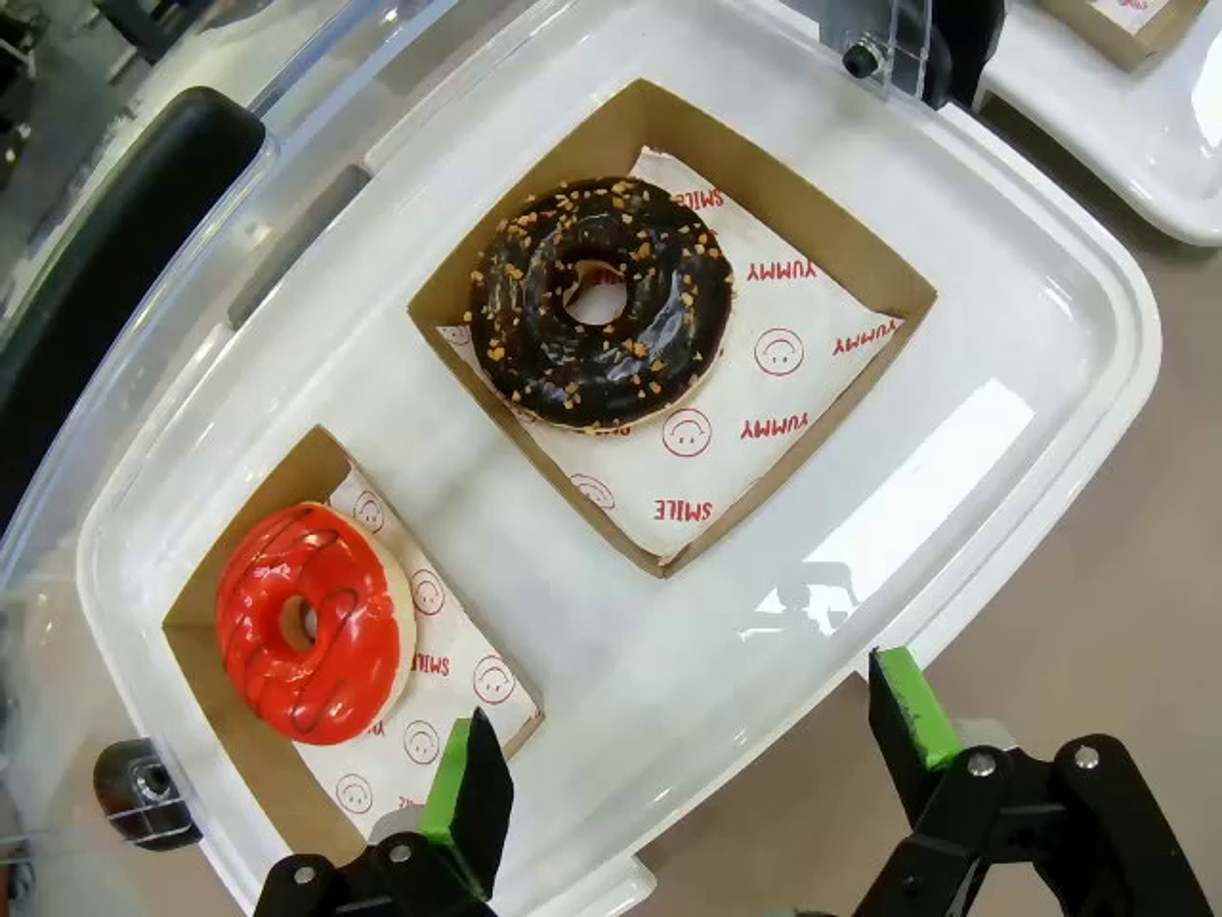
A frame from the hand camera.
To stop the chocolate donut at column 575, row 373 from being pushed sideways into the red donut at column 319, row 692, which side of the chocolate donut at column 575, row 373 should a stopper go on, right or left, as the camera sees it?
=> left
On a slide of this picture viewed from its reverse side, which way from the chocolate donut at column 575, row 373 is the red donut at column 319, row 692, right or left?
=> right
